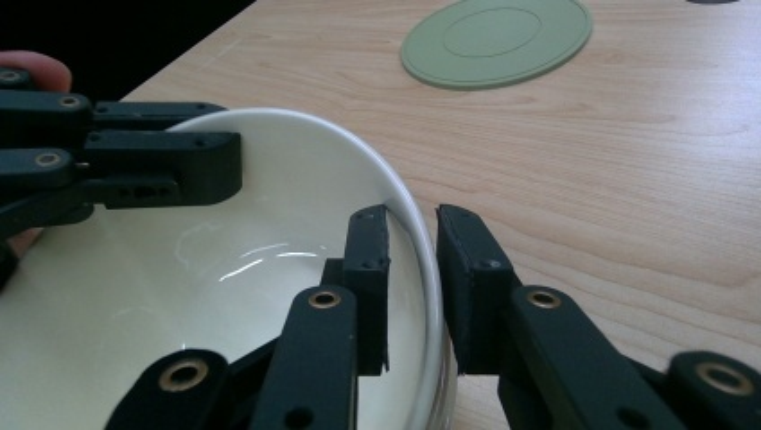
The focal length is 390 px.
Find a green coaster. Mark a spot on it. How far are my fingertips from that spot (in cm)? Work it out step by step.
Where the fingertips would meet: at (410, 237), depth ≈ 11.2 cm
Green coaster: at (487, 43), depth ≈ 32.9 cm
Ahead = object depth − fingertip depth = 32.9 − 11.2 = 21.7 cm
Right of the fingertips ≈ 8.2 cm
Down from the fingertips ≈ -15.1 cm
Straight-line distance = √(ahead² + right² + down²) = √(21.7² + 8.2² + (-15.1)²) = 27.7 cm
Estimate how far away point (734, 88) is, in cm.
23.3
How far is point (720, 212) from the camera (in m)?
0.19
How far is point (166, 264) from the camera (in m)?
0.16
